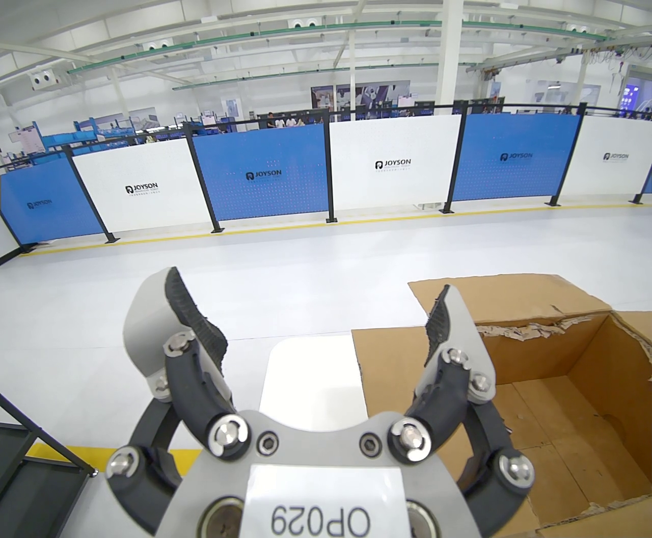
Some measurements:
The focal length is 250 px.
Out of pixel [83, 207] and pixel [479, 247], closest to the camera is pixel [479, 247].
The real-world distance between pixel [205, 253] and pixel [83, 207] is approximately 5.9 ft.
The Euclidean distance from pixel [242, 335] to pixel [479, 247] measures 7.2 ft.
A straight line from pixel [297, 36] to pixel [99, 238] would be 27.0 ft long.
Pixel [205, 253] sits 8.0 ft from the camera.
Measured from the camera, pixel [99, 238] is 9.9 ft away.
